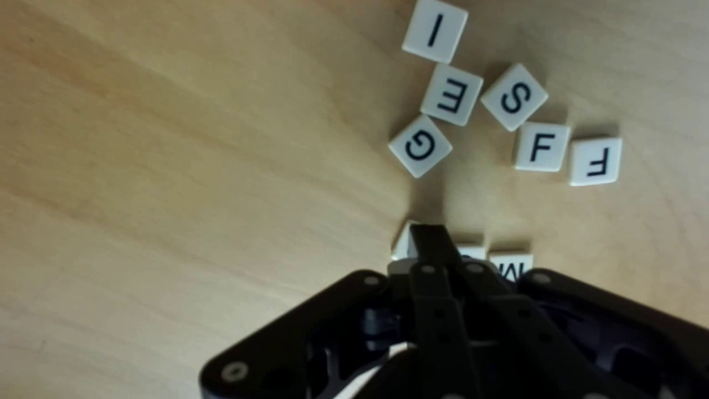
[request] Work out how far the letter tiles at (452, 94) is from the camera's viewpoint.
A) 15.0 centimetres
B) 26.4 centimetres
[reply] A
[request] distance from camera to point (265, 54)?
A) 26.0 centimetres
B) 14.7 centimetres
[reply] B
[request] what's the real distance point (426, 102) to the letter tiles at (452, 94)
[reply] 1.0 centimetres.
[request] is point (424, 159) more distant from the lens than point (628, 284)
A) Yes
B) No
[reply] B
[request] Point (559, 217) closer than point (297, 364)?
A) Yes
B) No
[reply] B
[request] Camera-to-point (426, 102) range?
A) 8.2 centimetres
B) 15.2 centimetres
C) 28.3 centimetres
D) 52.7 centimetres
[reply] B
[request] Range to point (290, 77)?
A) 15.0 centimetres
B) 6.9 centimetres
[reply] A
